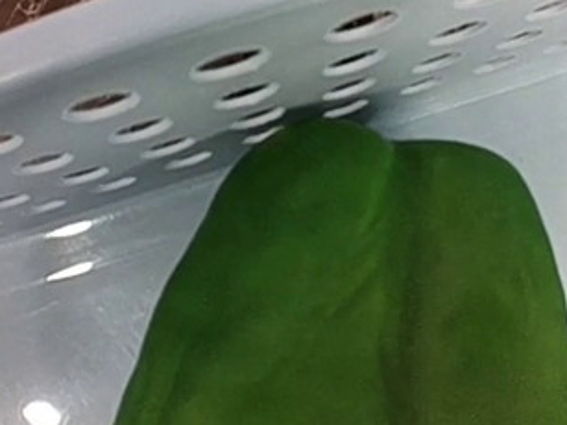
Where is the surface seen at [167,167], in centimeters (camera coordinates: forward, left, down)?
(11.3, 2.1, -0.8)

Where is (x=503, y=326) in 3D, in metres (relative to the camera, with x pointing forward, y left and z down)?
(0.077, -0.028, 0.015)

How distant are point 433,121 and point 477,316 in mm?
62

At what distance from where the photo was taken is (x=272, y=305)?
0.262 ft

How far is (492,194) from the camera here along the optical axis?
0.086 m

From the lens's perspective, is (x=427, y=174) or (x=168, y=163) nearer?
(x=427, y=174)

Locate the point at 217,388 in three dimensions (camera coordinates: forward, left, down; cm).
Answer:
(7.6, 0.8, 2.2)

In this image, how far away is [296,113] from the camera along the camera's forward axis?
0.103 meters

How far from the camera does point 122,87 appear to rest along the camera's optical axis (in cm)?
6.2

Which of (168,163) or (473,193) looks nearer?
(473,193)

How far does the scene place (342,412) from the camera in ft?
0.244

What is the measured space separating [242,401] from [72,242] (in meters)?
0.073

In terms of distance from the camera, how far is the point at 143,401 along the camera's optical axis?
79 mm

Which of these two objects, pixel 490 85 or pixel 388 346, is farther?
pixel 490 85

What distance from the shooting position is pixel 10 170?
0.080 m

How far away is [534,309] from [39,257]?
0.103 meters

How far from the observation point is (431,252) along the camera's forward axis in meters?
0.082

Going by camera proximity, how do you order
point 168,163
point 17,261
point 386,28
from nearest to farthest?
point 386,28 < point 168,163 < point 17,261

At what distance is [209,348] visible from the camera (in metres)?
0.079

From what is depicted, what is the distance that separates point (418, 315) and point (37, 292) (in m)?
0.091

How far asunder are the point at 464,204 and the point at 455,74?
36 mm

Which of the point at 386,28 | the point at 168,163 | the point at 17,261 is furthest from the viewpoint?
the point at 17,261
